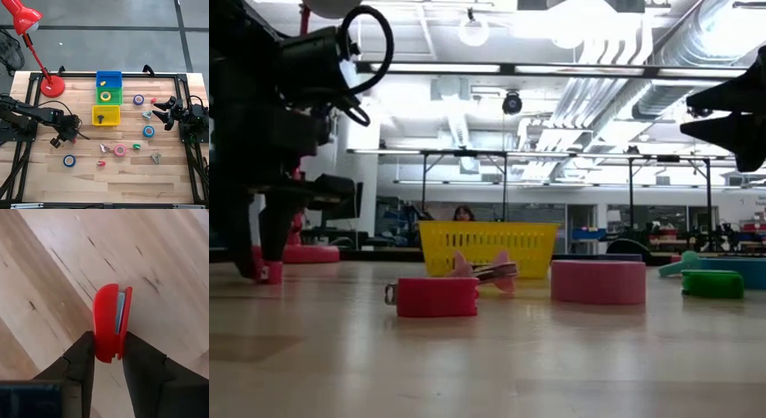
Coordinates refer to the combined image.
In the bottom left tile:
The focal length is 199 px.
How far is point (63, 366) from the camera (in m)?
0.067
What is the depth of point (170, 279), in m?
0.121
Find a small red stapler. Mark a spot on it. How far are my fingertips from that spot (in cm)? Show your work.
Where the fingertips would meet: pixel (110, 344), depth: about 11.0 cm
Small red stapler: pixel (110, 317), depth: about 10.0 cm
Ahead = object depth - fingertip depth = 10.0 - 11.0 = -1.0 cm
Right of the fingertips: about -0.1 cm
Down from the fingertips: about -1.5 cm
Total distance = sqrt(ahead^2 + right^2 + down^2) = sqrt((-1.0)^2 + (-0.1)^2 + (-1.5)^2) = 1.8 cm
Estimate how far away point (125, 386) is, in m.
0.121
